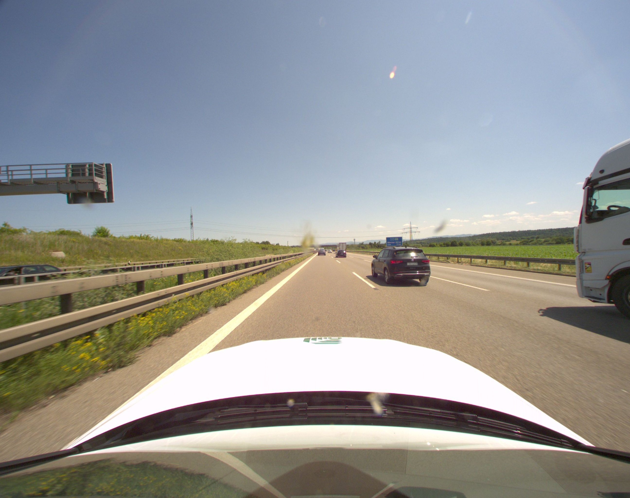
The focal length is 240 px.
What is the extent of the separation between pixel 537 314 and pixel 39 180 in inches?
1092

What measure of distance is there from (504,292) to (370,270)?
28.8 feet

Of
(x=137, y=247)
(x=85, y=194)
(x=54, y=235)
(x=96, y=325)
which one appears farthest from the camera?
(x=137, y=247)

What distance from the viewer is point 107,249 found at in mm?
33262

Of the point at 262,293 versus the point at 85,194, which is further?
the point at 85,194

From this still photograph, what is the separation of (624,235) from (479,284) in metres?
4.91

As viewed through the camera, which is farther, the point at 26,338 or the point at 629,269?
the point at 629,269

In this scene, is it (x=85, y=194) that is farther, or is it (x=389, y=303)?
(x=85, y=194)

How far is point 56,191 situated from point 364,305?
23512mm

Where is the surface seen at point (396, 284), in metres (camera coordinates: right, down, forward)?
(2.86, 1.36, 8.72)

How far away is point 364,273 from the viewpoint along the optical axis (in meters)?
14.4

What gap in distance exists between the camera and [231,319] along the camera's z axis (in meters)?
5.15

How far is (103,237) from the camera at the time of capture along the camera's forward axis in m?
42.3

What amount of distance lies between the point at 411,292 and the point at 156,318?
705cm

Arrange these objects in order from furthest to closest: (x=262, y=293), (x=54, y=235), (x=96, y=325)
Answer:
1. (x=54, y=235)
2. (x=262, y=293)
3. (x=96, y=325)

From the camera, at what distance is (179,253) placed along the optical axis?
47.7 metres

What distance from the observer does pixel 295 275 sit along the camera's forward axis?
13.9 metres

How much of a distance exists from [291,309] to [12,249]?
115ft

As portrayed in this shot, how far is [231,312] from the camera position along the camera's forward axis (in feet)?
18.7

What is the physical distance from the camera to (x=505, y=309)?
18.8 feet

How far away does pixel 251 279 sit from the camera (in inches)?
376

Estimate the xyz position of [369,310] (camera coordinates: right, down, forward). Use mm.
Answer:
(1193, 1497, 5665)

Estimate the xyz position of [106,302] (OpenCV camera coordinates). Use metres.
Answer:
(-3.71, 0.95, 4.11)
